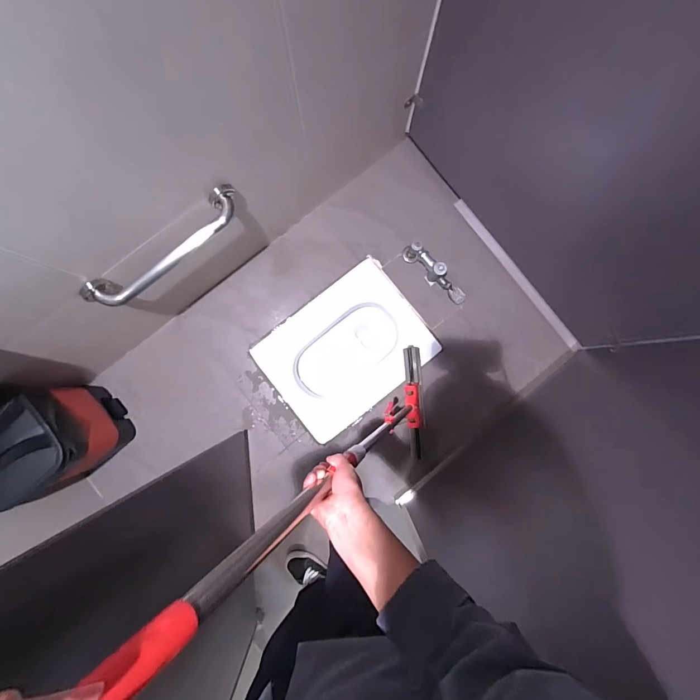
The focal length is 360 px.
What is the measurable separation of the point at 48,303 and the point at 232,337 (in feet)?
1.580

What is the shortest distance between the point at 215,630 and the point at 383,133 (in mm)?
1611

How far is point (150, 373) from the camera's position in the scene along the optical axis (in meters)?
1.214

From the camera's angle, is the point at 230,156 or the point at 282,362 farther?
the point at 282,362

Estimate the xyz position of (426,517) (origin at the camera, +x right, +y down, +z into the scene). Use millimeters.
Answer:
(232, 508, 1088)

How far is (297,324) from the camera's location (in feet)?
4.137

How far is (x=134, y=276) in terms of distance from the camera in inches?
33.26

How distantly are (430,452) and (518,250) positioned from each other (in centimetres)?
72.9

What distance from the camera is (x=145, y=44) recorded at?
63.5 cm

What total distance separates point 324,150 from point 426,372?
777 mm

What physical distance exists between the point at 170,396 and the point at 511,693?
121.2 centimetres

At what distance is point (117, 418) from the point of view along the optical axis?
119.2 cm

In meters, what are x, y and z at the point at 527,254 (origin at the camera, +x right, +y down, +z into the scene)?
(0.572, -0.306, 1.156)

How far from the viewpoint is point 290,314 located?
125.8 cm

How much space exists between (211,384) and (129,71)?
0.850 m

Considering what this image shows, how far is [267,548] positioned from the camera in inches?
13.91

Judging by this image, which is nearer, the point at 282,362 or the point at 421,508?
the point at 421,508

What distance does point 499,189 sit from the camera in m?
1.112

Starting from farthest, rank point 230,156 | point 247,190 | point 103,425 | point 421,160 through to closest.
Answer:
point 421,160
point 103,425
point 247,190
point 230,156

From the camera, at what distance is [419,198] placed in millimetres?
1222

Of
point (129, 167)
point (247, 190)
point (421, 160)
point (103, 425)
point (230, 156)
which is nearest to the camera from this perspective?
point (129, 167)

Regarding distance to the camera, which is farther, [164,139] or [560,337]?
[560,337]

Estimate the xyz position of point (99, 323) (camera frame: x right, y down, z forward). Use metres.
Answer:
(-0.753, -0.080, 1.078)
